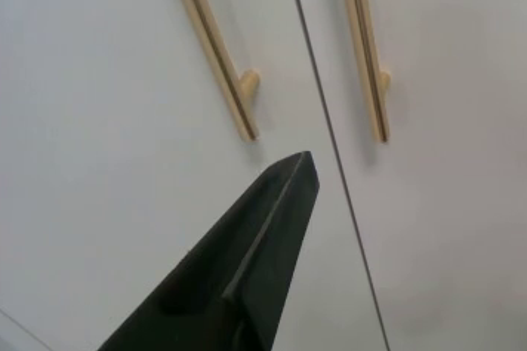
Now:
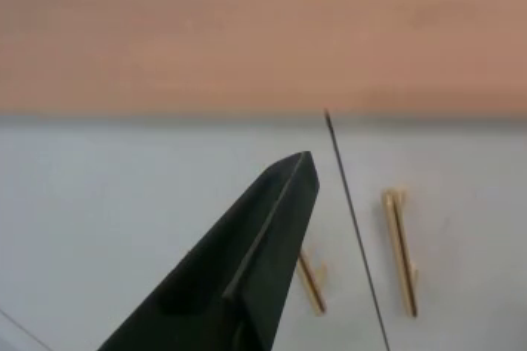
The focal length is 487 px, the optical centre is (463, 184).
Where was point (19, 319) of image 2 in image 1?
out of view
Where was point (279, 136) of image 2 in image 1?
out of view
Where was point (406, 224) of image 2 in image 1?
out of view
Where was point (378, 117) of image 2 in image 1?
out of view
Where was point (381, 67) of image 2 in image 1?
out of view
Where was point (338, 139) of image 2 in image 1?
out of view
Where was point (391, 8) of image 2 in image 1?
out of view
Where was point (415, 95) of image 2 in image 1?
out of view
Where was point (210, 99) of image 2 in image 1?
out of view
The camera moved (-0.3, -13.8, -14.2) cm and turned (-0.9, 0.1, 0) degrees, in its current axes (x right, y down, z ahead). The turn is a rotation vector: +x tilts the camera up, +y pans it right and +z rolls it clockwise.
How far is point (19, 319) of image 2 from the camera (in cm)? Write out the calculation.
Match in image 1: out of view, so can't triangulate
Depth by eye ≈ 50.1 cm
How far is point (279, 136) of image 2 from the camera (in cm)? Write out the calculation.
Match in image 1: out of view, so can't triangulate
Depth by eye ≈ 31.4 cm
